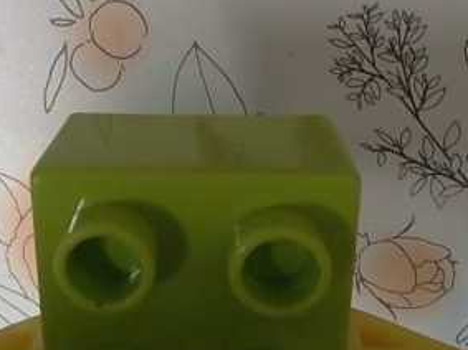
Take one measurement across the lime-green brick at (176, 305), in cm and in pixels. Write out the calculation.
True size ~ 3.1 cm
Opposite edges: (42, 305), (348, 305)
Size in the image = 348 - 42 = 306 px
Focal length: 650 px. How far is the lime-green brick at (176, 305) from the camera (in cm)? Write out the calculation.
Depth = focal length * true size / size in the image = 650 * 3.1 / 306 = 6.6 cm
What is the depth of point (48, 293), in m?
0.07
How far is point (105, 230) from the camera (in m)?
0.06
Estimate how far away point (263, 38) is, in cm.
11.4
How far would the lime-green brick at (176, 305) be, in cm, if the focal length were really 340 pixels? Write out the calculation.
Depth = focal length * true size / size in the image = 340 * 3.1 / 306 = 3.4 cm
